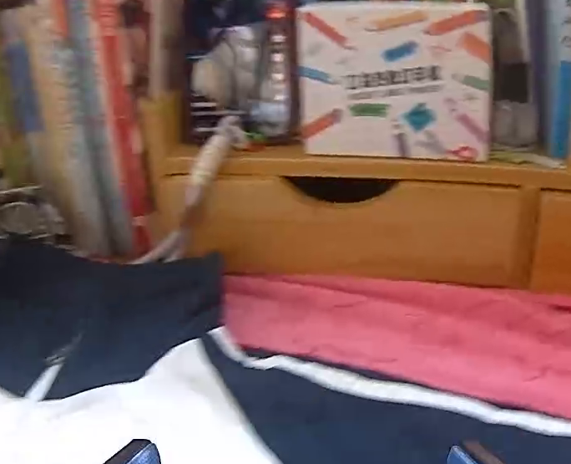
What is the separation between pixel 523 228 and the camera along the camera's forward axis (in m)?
0.375

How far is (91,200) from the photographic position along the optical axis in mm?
479

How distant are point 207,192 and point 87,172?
126 millimetres

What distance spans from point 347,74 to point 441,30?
0.205 ft

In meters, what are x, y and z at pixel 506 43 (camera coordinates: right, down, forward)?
(0.140, -0.125, 0.375)

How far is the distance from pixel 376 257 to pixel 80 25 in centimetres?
26.5

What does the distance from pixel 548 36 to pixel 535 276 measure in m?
0.155

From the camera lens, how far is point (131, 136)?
0.413 meters

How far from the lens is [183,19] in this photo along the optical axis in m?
0.408

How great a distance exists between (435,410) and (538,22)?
0.254 meters

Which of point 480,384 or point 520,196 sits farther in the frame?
point 520,196

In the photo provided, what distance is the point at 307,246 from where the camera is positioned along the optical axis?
41.0 cm

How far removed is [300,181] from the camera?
0.405 metres

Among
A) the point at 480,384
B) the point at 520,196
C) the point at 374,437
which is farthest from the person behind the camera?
the point at 520,196

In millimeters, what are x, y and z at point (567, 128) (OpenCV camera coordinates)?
(178, -70, 369)

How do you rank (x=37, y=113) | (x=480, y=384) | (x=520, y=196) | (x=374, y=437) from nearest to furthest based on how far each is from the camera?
(x=374, y=437) < (x=480, y=384) < (x=520, y=196) < (x=37, y=113)

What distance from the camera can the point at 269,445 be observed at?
0.264m

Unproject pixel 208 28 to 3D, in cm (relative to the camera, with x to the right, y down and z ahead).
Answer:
(-5.2, -13.8, 40.7)

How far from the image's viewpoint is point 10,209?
18.47 inches

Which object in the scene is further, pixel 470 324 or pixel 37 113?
pixel 37 113

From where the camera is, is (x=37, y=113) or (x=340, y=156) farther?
(x=37, y=113)

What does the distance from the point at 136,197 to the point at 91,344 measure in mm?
123

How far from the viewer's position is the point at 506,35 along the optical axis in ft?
1.232
